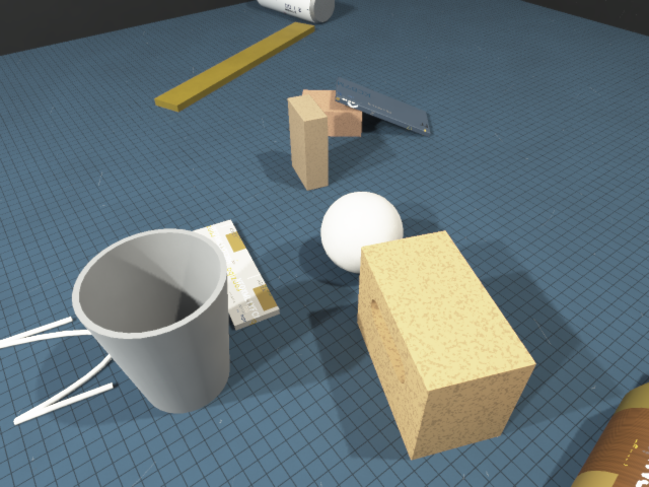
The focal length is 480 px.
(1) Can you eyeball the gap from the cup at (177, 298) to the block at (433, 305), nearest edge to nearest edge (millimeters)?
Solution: 74 millimeters
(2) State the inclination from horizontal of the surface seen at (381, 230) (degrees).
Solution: 51 degrees
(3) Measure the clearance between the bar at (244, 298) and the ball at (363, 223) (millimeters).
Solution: 47 millimeters
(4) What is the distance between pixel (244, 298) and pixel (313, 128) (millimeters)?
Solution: 148 millimeters
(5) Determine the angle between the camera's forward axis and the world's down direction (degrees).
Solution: 48 degrees
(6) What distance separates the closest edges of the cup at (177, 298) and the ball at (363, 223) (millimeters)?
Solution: 85 millimeters
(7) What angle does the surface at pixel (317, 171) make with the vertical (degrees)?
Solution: 0 degrees
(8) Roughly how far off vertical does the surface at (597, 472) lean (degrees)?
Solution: 33 degrees
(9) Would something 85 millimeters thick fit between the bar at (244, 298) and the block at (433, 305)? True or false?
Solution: false
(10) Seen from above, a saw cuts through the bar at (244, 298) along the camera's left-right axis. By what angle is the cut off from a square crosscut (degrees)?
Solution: 25 degrees
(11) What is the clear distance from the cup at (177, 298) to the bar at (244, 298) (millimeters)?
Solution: 14 millimeters
